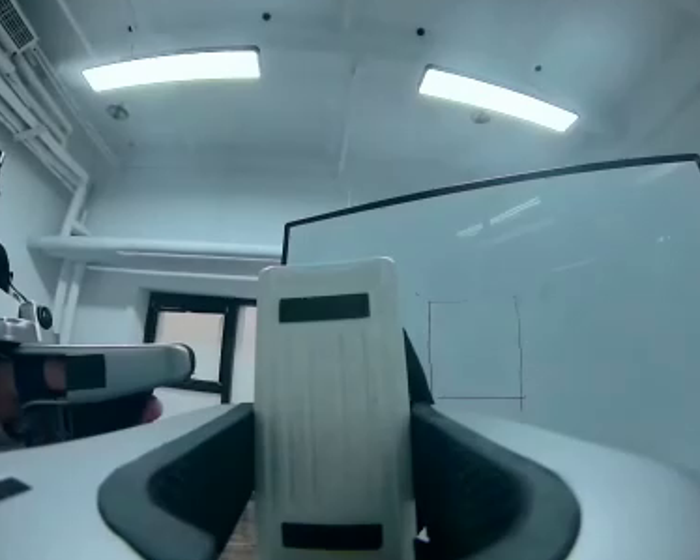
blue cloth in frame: no
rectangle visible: yes
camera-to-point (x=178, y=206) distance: 92.1 inches
